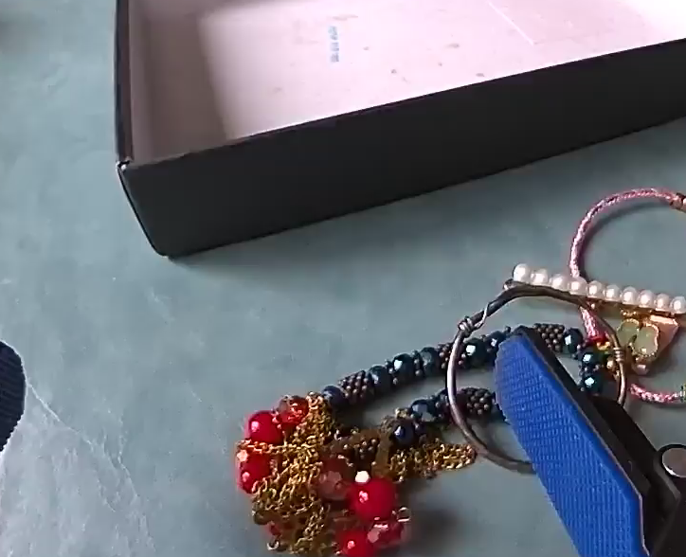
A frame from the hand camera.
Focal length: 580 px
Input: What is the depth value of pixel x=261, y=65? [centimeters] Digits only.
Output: 23.9
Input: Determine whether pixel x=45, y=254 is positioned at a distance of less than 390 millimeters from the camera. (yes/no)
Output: yes
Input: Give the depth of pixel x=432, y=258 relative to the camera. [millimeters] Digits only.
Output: 178
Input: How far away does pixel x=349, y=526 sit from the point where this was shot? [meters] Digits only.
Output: 0.125
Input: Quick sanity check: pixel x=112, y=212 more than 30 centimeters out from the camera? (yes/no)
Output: no
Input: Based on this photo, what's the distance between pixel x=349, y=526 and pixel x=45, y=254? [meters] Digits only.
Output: 0.135
